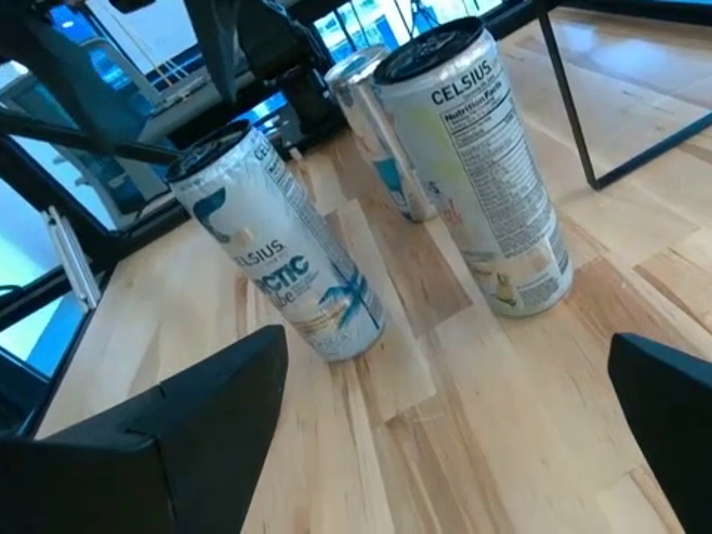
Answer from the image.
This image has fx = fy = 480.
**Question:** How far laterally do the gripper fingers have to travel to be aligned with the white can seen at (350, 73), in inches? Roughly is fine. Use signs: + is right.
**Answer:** -2

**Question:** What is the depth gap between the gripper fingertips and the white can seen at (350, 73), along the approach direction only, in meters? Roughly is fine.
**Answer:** 0.26

